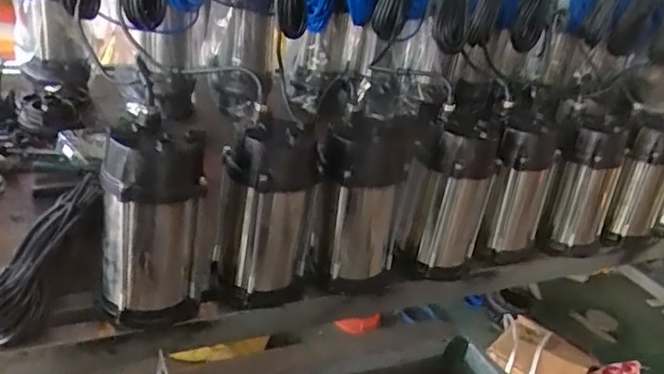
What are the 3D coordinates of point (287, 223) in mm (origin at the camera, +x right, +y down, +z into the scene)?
(-63, 51, 815)

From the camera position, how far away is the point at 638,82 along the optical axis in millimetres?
1712

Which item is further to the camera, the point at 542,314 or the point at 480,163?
the point at 542,314

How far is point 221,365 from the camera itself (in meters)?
0.75

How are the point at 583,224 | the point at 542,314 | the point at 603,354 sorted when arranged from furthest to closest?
the point at 542,314 > the point at 603,354 > the point at 583,224

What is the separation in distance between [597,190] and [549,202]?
106 millimetres

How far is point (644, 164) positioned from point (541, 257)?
0.850ft

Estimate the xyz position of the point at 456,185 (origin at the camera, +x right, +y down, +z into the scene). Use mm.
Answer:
(195, -3, 908)

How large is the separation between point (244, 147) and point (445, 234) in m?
0.39

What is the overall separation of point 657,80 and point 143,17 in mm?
1435

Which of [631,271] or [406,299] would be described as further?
[631,271]

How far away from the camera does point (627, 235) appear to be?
3.922 feet

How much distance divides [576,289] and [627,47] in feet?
4.30

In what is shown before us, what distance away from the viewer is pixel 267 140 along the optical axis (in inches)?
29.85

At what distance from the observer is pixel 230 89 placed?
1.55 m

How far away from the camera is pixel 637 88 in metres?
1.72

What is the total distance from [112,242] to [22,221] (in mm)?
364

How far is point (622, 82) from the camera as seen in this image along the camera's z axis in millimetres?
1725

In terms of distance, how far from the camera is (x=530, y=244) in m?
1.08

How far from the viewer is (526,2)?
4.313ft

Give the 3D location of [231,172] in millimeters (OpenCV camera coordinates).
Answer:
(-138, -20, 800)

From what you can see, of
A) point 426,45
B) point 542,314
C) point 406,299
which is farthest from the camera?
point 542,314
